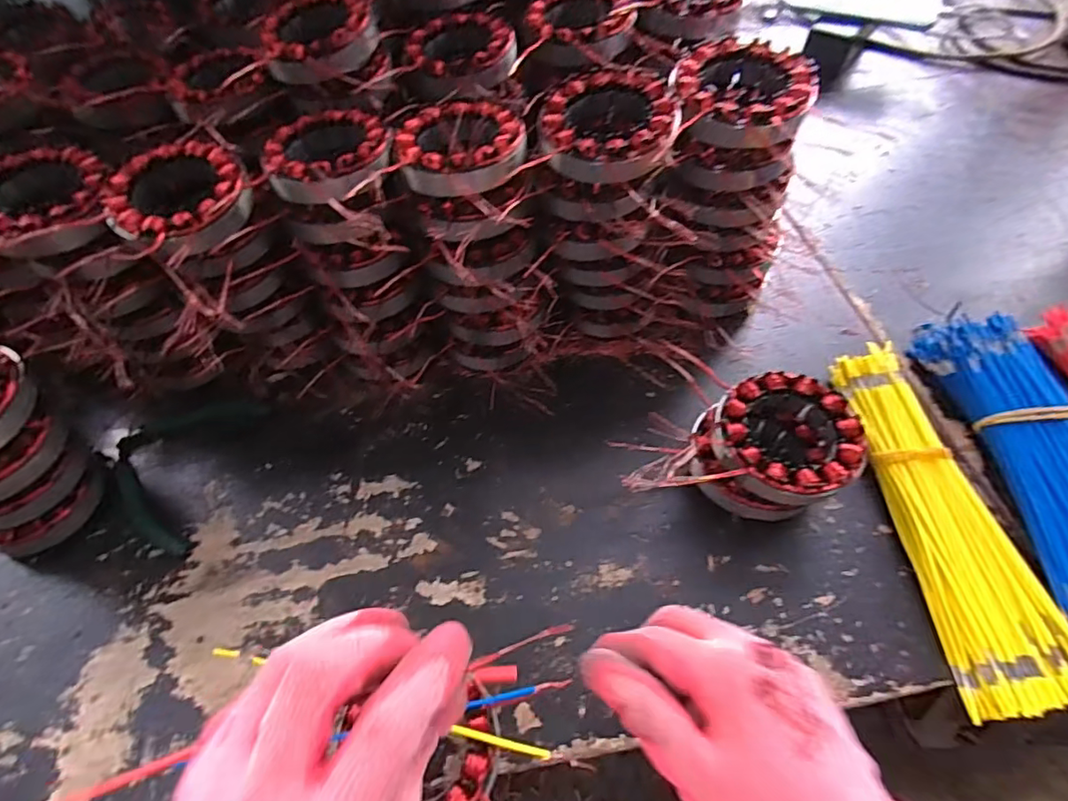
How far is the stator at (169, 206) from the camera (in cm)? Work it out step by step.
Endpoints: (104, 200), (252, 200)
Real size: about 9.8 cm
Size in the image = 252 - 104 = 148 px
Focal length: about 540 px
Depth = focal length * real size / size in the image = 540 * 9.8 / 148 = 35.8 cm
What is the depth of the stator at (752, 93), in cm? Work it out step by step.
Endpoints: (669, 85), (819, 85)
Real size: about 10.0 cm
Size in the image = 819 - 669 = 150 px
Depth = focal length * real size / size in the image = 540 * 10.0 / 150 = 36.0 cm
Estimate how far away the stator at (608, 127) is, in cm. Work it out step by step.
Endpoints: (536, 125), (680, 124)
Real size: about 9.6 cm
Size in the image = sqrt((680 - 536)^2 + (125 - 124)^2) = 144 px
Depth = focal length * real size / size in the image = 540 * 9.6 / 144 = 36.0 cm
